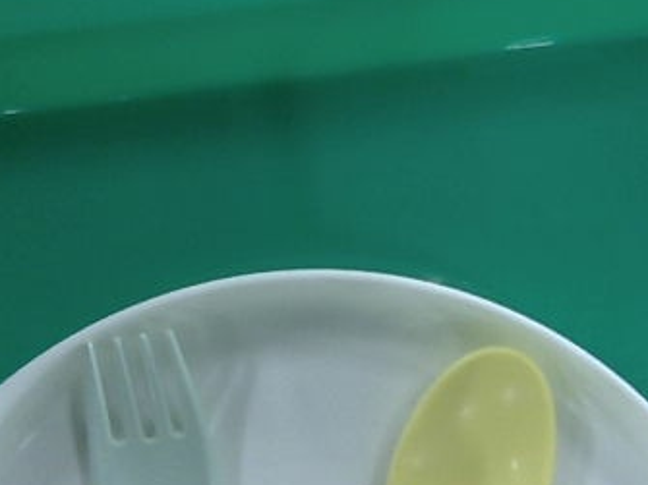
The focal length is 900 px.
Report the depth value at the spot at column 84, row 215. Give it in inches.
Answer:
7.7 inches.
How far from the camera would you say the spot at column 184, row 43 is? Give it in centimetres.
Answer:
17.7 centimetres.
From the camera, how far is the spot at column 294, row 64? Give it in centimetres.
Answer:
19.0 centimetres.
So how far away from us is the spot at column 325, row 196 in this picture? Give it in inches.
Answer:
7.7 inches.
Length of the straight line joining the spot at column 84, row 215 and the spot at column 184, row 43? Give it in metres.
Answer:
0.045 metres.
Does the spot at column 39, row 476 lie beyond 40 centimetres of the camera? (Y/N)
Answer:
N.
